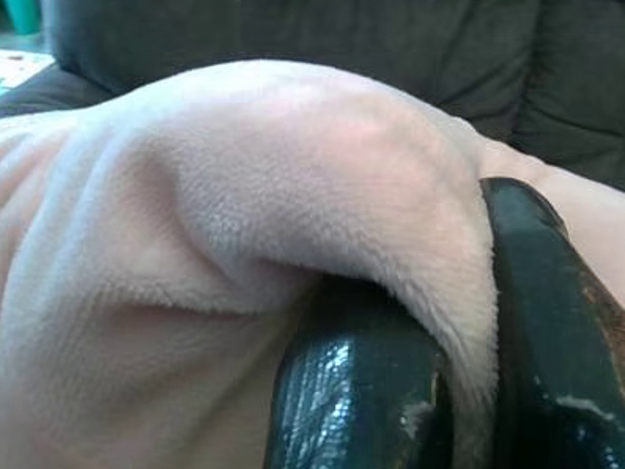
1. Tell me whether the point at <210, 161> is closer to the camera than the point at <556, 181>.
yep
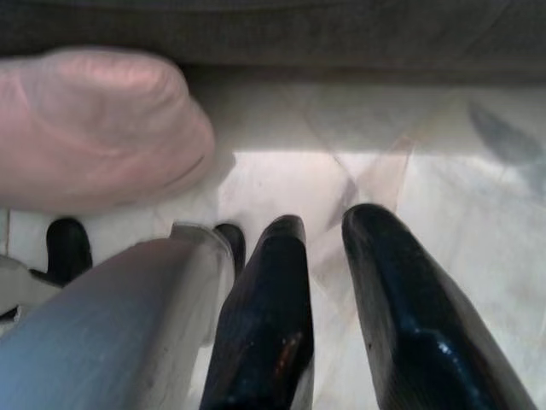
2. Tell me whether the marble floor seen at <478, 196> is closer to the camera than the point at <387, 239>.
nope
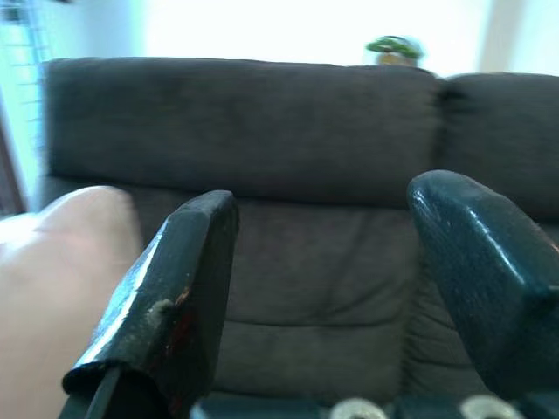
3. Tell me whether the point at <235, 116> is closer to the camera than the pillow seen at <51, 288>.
nope
